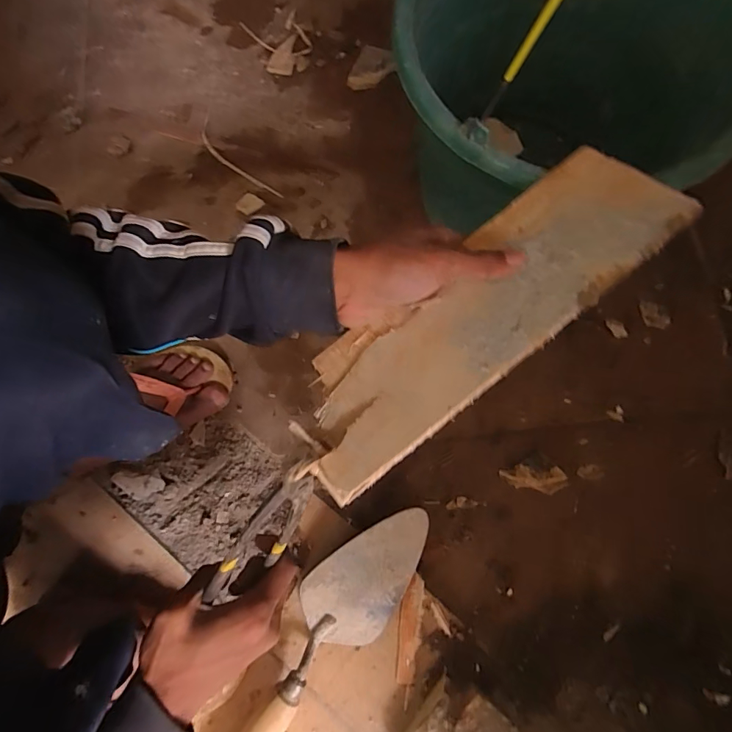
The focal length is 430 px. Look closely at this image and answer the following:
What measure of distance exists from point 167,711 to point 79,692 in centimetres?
6.5

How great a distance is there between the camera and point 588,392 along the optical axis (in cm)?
49.3

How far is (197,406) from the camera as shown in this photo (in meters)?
0.487

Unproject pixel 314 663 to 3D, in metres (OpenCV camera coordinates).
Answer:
(-0.052, 0.300, 0.434)

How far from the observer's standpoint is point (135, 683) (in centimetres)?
27.3

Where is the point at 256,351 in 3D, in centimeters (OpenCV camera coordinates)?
(-13.4, -1.7, 52.3)

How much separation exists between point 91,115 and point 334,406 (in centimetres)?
64.1

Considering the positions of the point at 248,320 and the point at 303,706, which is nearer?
the point at 248,320

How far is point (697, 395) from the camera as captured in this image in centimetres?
48.4

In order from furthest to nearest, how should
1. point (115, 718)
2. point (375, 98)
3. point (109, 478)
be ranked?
point (375, 98) → point (109, 478) → point (115, 718)

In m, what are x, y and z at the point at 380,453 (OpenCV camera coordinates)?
(0.008, 0.049, 0.245)

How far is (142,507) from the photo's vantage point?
0.484m

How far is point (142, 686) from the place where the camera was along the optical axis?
27.2cm

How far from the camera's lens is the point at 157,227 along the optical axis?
30.2 cm

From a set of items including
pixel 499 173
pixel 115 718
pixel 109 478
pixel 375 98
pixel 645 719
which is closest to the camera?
pixel 115 718

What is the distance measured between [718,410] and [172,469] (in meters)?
0.619

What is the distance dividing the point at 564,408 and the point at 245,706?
1.492 ft

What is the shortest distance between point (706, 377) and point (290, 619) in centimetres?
52.8

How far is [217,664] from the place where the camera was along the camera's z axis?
0.283m

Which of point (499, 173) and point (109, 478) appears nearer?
point (499, 173)

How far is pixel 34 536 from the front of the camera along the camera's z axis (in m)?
0.474

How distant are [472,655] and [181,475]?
364mm

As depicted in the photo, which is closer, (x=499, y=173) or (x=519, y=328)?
(x=519, y=328)
